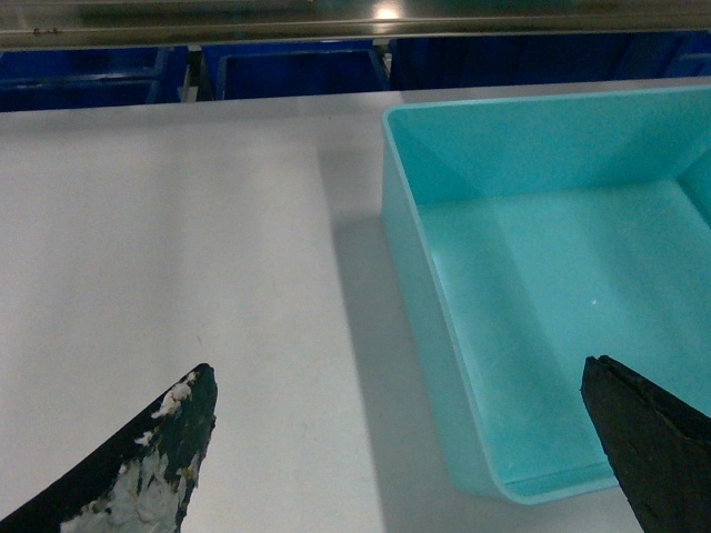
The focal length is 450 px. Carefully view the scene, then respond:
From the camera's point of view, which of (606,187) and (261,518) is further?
(606,187)

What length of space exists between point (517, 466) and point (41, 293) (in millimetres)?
340

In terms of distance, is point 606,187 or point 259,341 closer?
point 259,341

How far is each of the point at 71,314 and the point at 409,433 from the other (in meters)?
0.243

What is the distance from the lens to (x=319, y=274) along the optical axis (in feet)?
1.095

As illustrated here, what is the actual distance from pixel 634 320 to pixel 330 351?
0.747 feet

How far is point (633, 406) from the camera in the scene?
0.277ft

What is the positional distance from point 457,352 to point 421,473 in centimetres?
10.9

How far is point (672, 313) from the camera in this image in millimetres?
338

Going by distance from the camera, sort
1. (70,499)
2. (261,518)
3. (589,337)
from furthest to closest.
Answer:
(589,337) → (261,518) → (70,499)

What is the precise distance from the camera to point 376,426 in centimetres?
27.9

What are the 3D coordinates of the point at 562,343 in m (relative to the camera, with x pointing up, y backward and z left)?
(-0.048, -0.317, -0.141)

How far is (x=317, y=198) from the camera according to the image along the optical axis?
1.233ft

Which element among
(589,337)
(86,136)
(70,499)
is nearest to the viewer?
(70,499)

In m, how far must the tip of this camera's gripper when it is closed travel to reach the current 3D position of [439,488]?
0.196

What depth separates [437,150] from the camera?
326mm

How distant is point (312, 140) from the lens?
41.5cm

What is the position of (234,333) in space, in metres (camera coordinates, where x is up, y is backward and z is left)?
(-0.039, -0.306, 0.088)

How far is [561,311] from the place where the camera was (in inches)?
13.01

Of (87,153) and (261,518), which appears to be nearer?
(261,518)

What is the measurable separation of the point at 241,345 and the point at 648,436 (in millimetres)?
259

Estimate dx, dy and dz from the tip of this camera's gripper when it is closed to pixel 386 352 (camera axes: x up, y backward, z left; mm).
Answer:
(-29, -204, -6)

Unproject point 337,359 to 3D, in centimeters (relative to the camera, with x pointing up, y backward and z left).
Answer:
(-5.6, -30.0, 1.8)

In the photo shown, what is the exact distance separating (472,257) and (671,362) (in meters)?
0.158

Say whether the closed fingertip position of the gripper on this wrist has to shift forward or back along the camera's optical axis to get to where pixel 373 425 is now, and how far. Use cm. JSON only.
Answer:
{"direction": "forward", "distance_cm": 17.9}

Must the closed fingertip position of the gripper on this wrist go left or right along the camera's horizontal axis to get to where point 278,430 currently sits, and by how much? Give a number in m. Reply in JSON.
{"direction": "left", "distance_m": 0.061}

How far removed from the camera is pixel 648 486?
0.080 metres
